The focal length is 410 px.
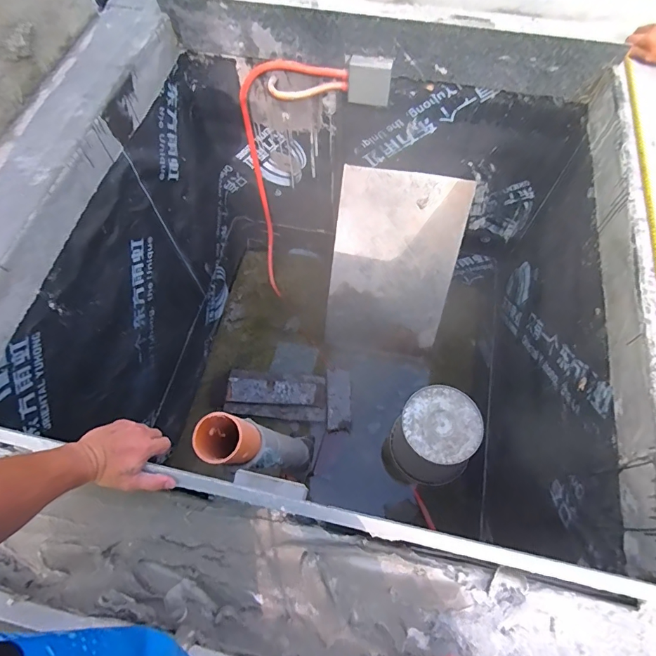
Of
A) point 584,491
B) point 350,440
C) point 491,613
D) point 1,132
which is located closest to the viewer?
point 491,613

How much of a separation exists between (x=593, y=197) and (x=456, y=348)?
870 millimetres

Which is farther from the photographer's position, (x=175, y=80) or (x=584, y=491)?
(x=175, y=80)

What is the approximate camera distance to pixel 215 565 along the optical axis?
56.1 centimetres

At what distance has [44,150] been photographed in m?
0.902

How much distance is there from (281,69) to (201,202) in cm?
54.0

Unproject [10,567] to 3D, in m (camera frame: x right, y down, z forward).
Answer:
(-0.435, 0.327, 0.565)

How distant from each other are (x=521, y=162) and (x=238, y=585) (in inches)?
53.80

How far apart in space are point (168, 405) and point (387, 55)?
4.426 feet

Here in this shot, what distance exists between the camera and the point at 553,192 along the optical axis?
1.233 metres

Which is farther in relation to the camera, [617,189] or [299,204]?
[299,204]

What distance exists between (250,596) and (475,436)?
3.193ft

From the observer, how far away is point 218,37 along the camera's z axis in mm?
1135

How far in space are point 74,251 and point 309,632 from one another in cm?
91.4

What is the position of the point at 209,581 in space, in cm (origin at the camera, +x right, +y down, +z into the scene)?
(-15.9, 34.0, 55.3)

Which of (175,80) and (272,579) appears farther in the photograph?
(175,80)

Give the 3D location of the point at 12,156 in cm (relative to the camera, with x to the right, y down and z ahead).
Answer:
(-68.8, -37.4, 90.0)

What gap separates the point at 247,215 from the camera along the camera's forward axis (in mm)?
1805

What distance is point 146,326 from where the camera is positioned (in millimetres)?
1322

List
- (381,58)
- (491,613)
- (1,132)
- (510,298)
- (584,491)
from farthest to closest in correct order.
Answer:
(510,298), (381,58), (1,132), (584,491), (491,613)

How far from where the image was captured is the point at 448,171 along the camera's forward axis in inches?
54.99

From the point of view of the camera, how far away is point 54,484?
1.513ft

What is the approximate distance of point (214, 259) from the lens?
67.15 inches
